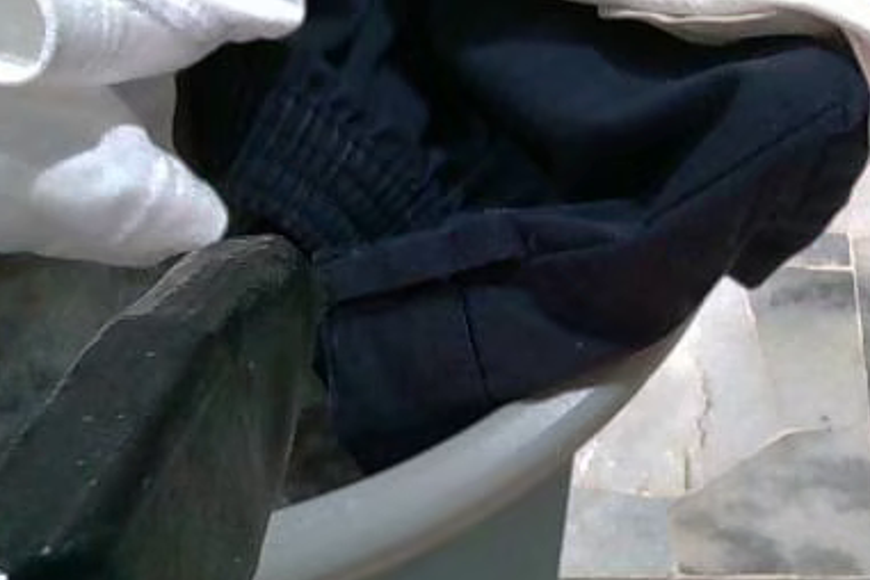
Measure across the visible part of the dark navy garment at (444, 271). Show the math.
Actual span: about 11.7 cm
Opposite edges: (351, 451), (583, 7)
Span in the image = sqrt((583 - 351)^2 + (451 - 7)^2) = 501 px
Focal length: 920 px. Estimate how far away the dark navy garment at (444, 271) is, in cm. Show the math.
Depth = focal length * actual span / span in the image = 920 * 11.7 / 501 = 21.5 cm
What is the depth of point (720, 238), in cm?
18.8
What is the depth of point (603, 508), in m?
0.808
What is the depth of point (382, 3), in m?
0.248
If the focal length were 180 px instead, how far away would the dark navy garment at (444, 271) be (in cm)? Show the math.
Depth = focal length * actual span / span in the image = 180 * 11.7 / 501 = 4.2 cm
